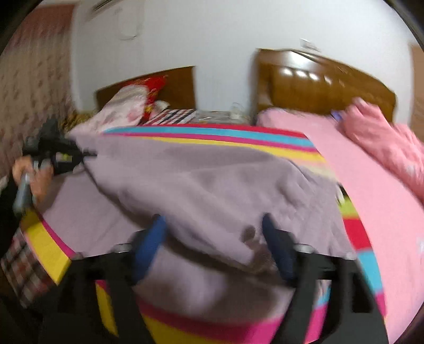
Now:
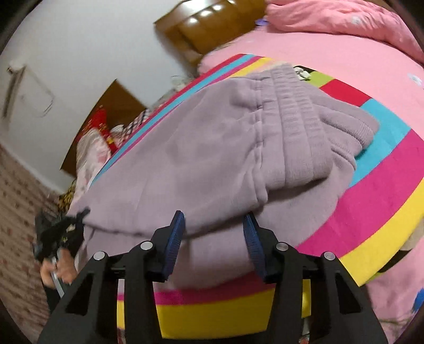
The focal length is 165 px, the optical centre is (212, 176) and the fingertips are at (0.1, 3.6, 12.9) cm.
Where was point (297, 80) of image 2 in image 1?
[333, 202]
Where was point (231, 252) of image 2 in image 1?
[202, 292]
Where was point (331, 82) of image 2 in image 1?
[354, 220]
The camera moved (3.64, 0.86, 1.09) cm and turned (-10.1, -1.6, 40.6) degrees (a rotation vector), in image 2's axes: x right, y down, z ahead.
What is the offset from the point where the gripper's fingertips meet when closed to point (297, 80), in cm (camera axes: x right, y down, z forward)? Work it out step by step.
Same point in image 1: (333, 202)
Lens distortion: too large to triangulate
Depth by eye ~ 15.9 cm
Right of the camera ~ 10.5 cm
Down from the camera ~ -11.9 cm
From the fingertips = (right, down, depth) - fingertips = (10.5, -11.9, 15.9) - (0.1, 3.6, 12.9) = (10.4, -15.5, 3.0) cm
Between the fingers? no
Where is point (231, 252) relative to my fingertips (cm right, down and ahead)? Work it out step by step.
Same point in image 1: (202, 292)
Lens distortion: too large to triangulate
Depth by eye ~ 11.4 cm
Right of the camera ~ 1.4 cm
Down from the camera ~ 5.8 cm
From the fingertips = (right, down, depth) - fingertips = (1.4, 5.8, 11.4) - (0.1, 3.6, 12.9) = (1.3, 2.2, -1.5) cm
Between the fingers? maybe
